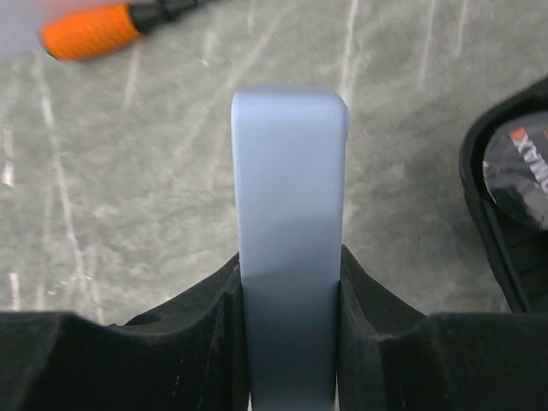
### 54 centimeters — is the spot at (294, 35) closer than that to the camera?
yes

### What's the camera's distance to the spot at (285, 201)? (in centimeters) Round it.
8 centimeters

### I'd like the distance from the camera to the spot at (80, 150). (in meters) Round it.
0.27 meters

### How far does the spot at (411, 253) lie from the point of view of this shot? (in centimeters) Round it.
20 centimeters

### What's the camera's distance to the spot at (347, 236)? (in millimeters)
208 millimeters

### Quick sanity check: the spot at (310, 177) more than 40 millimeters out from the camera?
yes

